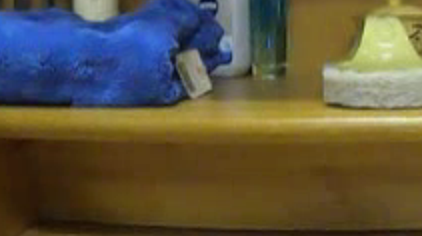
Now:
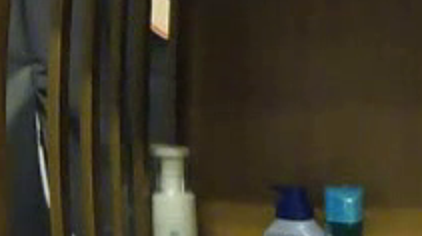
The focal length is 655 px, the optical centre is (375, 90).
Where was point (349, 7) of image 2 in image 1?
out of view
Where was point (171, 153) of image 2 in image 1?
out of view
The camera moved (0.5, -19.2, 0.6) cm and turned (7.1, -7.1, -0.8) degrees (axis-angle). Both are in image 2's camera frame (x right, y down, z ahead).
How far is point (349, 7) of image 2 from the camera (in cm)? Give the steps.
Match in image 1: out of view, so can't triangulate
Estimated depth ≈ 70.9 cm
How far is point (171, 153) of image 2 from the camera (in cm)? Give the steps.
Match in image 1: out of view, so can't triangulate
Estimated depth ≈ 61.6 cm
